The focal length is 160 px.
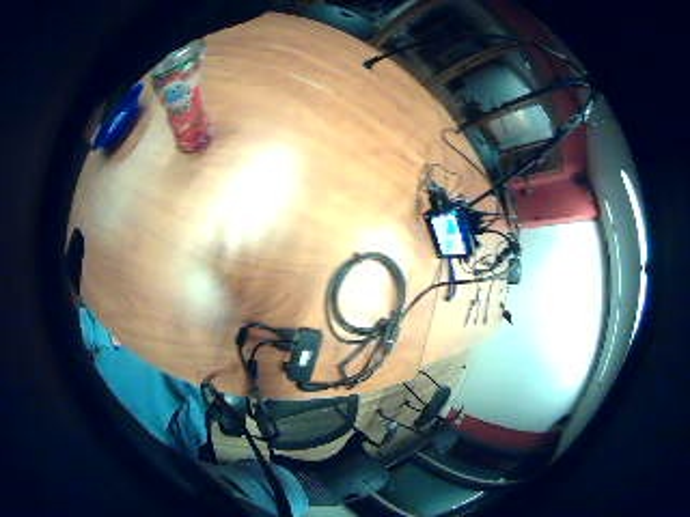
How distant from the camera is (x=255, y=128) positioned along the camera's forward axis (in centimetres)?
19.5

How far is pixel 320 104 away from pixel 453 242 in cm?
41.8

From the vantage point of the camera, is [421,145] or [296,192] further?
[421,145]

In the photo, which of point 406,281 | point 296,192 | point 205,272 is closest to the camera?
point 205,272

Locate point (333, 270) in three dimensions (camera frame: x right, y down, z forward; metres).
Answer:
(-0.026, 0.033, 0.250)

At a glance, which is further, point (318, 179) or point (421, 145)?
point (421, 145)

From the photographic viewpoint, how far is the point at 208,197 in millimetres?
166

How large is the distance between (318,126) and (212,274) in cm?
29.4

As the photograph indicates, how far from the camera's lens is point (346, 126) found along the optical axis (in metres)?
0.274

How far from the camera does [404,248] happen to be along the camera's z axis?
325 mm

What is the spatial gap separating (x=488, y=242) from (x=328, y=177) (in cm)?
71.7

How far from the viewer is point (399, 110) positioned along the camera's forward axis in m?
0.357

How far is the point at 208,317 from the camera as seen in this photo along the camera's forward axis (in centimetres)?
16.0

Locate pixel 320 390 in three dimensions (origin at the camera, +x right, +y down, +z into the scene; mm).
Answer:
(-54, 255, 228)

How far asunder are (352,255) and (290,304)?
0.407 feet

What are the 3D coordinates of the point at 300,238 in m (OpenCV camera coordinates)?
(-0.071, -0.016, 0.228)

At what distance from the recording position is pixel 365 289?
0.921 ft

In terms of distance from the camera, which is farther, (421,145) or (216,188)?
(421,145)

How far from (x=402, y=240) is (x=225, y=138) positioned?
362 mm

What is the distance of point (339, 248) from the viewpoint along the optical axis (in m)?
0.257

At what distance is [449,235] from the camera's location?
343 mm

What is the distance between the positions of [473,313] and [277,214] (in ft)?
2.323

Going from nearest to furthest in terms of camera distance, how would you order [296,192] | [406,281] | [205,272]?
[205,272]
[296,192]
[406,281]
